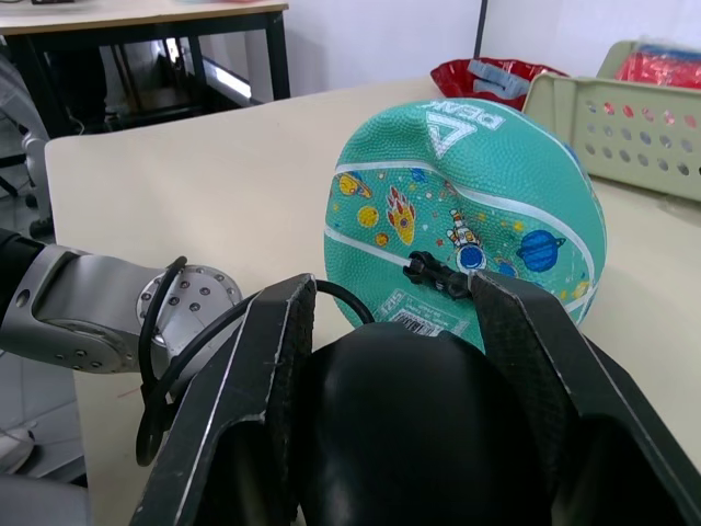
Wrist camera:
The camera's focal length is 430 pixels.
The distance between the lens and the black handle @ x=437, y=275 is 0.244 m.
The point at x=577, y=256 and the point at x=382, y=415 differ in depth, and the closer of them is the point at x=382, y=415.
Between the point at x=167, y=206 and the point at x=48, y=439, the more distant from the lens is the point at x=48, y=439.
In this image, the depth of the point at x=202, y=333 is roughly 0.196 m.
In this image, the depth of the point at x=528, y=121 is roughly 0.227 m.
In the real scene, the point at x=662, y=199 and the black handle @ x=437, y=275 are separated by 0.364 m, point to point.
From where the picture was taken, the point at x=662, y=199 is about 0.456 m away.
